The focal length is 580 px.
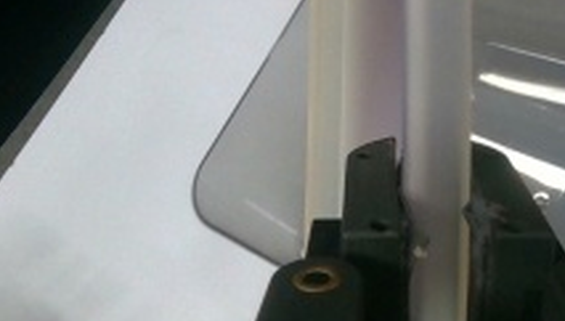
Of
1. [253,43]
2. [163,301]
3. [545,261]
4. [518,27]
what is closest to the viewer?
[545,261]

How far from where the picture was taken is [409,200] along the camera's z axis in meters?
0.085

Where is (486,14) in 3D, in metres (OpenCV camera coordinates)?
(0.120, -0.086, 0.326)

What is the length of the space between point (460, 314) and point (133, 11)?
44.8cm

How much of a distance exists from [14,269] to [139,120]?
133mm

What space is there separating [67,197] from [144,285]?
104 millimetres

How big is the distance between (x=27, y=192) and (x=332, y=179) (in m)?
0.339

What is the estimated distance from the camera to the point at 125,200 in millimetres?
404

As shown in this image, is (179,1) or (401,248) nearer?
(401,248)

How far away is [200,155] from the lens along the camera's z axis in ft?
1.275

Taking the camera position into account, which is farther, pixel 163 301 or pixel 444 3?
pixel 163 301

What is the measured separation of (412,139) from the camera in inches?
3.33

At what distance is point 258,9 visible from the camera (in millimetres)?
416

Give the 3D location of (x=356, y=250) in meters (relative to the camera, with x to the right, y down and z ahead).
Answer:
(0.010, 0.012, 0.079)

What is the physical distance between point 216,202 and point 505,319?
0.591ft

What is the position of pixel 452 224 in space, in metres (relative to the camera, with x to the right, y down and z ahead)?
(0.025, 0.009, 0.083)

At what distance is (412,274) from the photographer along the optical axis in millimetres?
83

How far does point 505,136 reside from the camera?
29.2cm

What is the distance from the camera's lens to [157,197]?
1.284 feet

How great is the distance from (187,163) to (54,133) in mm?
136

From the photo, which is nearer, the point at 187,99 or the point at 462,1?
the point at 462,1

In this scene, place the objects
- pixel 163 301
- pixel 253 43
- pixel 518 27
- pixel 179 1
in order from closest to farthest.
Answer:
pixel 518 27
pixel 163 301
pixel 253 43
pixel 179 1

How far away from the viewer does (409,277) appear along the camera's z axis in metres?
0.082
